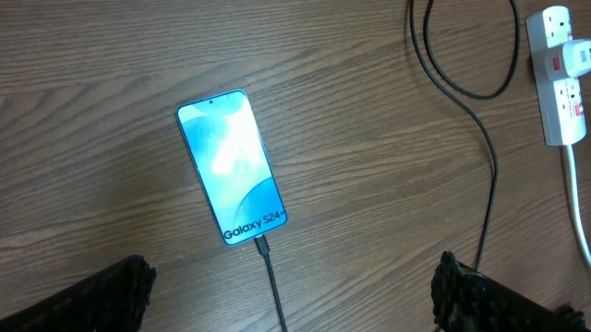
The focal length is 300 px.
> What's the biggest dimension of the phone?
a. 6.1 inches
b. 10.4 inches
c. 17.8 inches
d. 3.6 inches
a
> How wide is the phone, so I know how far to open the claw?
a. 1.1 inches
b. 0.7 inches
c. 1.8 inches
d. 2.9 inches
d
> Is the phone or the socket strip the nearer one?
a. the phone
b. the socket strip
a
